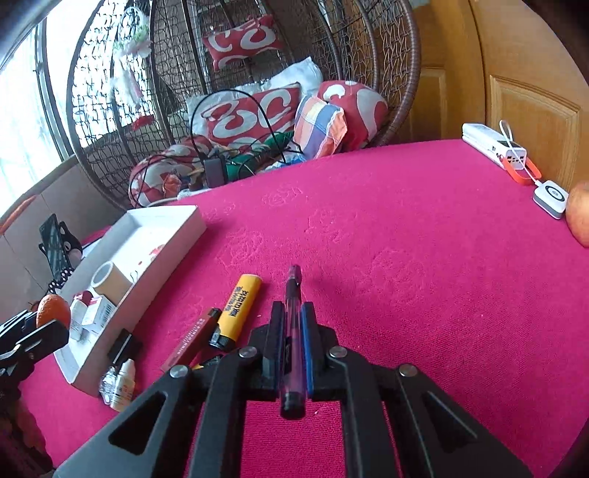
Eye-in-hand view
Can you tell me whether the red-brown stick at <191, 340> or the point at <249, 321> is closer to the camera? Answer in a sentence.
In the comparison between the red-brown stick at <191, 340> and the point at <249, 321>, the closer to the camera is the red-brown stick at <191, 340>.

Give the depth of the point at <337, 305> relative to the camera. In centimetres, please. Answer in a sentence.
The point at <337, 305> has a depth from the camera of 17.9cm.

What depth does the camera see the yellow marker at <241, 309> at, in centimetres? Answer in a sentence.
The camera sees the yellow marker at <241, 309> at a depth of 18.6cm.

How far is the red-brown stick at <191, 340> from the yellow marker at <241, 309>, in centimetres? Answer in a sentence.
The segment joining the red-brown stick at <191, 340> and the yellow marker at <241, 309> has a length of 5.2cm.

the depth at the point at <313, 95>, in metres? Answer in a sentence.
The range from the camera to the point at <313, 95> is 0.509m.

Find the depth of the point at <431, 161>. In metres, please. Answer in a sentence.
From where the picture was taken, the point at <431, 161> is about 0.299m away.

